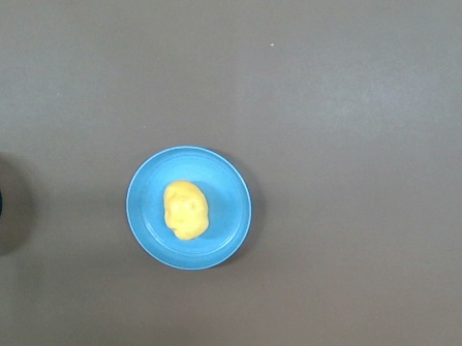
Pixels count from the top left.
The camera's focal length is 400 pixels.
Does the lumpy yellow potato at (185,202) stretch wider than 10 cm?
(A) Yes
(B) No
B
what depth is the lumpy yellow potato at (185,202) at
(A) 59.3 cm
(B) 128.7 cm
A
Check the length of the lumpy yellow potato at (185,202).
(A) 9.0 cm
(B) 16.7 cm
A
